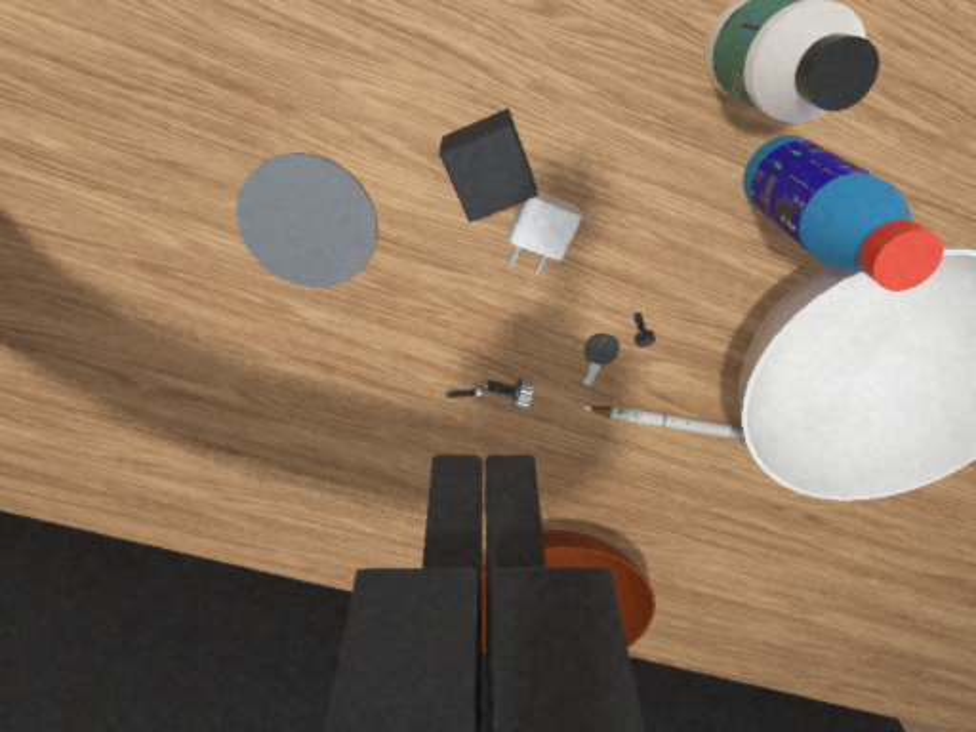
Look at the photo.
Operator: For this frame, decide whether the end effector is aligned with the charger at (544, 227) to within 3 centimetres. Reply YES or NO.
Robot: NO
Operator: What's the spacing between the jaw tips and the bottle at (841, 212)? Don't use digits.
Robot: Twenty-five centimetres
Operator: how far forward along the approach axis is the bolt at (513, 391) relative to the finger tips
Don't use digits.
Robot: Twenty-seven centimetres
Operator: Would you say the bolt at (513, 391) is left or right of the gripper?
Robot: Right
Operator: How far apart sideways are the gripper tips and the bottle at (792, 58), and in what direction? Don't use digits.
Robot: Fourteen centimetres right
